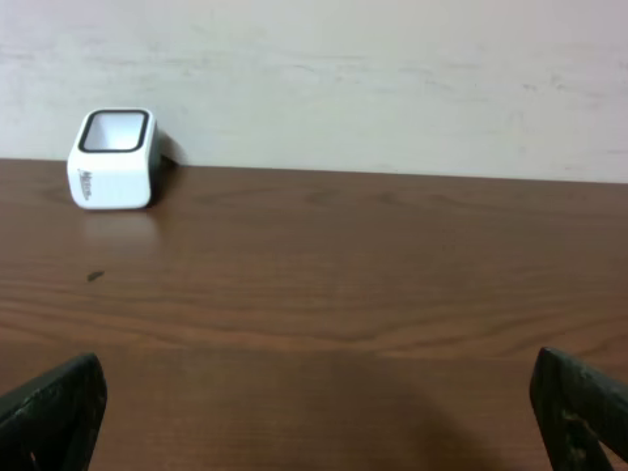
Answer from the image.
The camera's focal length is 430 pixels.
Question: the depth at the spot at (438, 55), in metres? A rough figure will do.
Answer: 0.53 metres.

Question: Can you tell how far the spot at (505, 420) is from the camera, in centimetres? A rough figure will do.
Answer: 28 centimetres.

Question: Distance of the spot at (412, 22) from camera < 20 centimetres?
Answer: No.

